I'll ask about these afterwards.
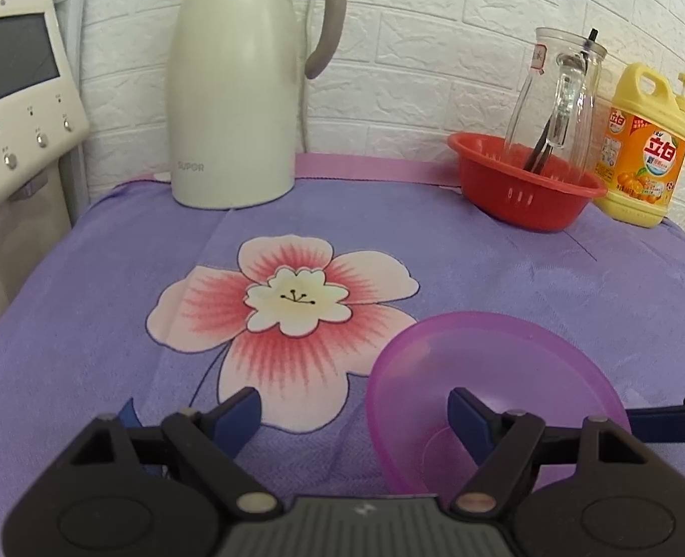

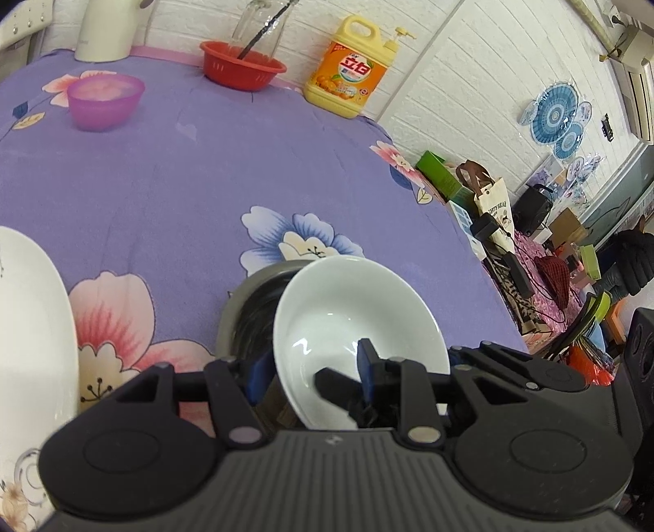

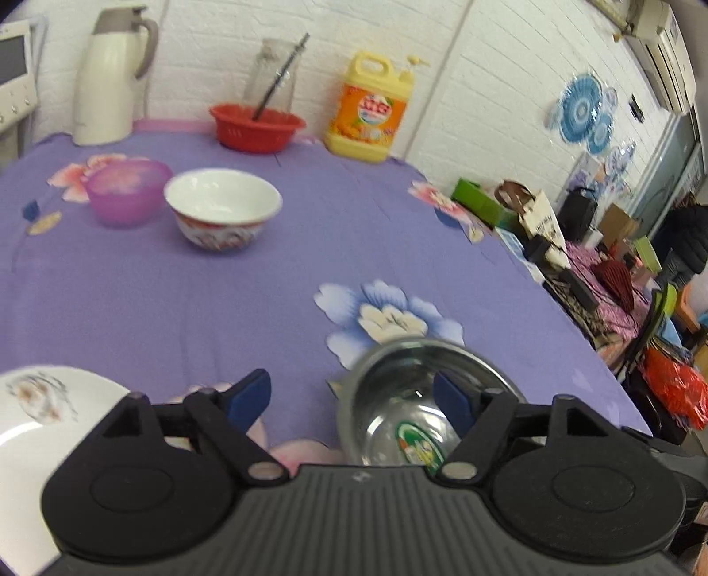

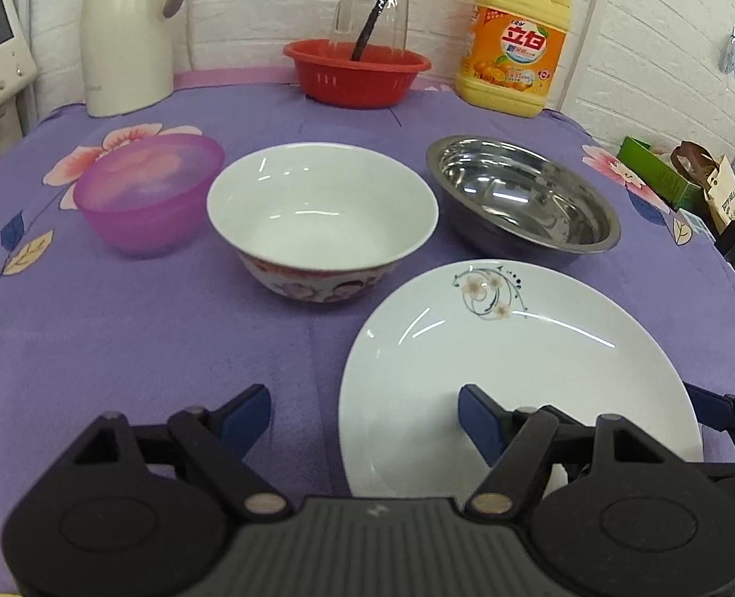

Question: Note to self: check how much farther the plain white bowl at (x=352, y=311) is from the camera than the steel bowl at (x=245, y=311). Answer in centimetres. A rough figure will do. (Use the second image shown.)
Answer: 3 cm.

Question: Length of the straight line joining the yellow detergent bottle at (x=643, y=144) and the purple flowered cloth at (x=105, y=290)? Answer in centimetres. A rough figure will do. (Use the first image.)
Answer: 60 cm.

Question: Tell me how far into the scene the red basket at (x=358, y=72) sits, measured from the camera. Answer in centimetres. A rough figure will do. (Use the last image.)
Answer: 36 cm.

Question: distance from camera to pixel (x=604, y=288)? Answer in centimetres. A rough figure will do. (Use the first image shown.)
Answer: 26 cm.

